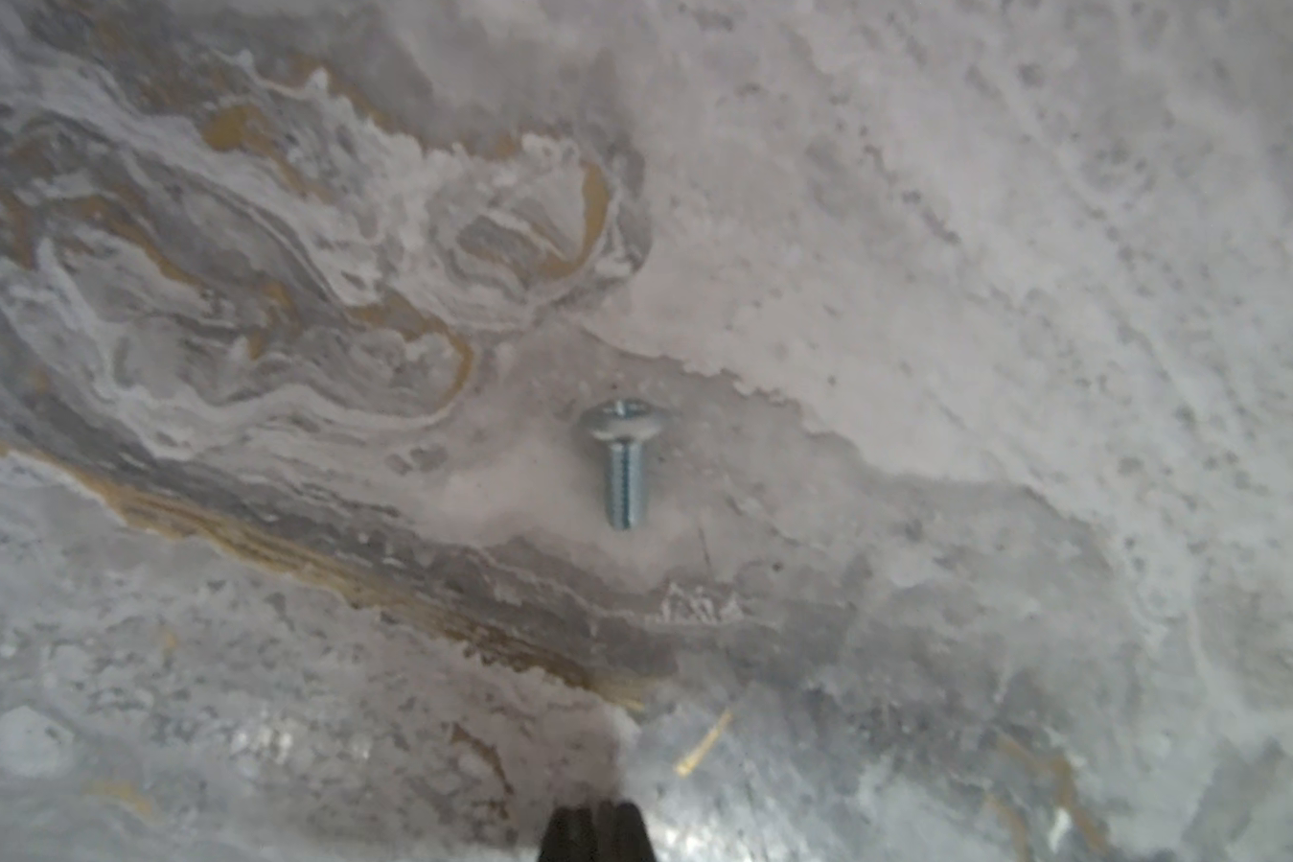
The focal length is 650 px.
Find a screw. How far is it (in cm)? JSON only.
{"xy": [626, 419], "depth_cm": 8.8}
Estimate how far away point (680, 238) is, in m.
0.09
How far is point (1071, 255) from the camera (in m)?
0.09
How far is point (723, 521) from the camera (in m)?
0.09
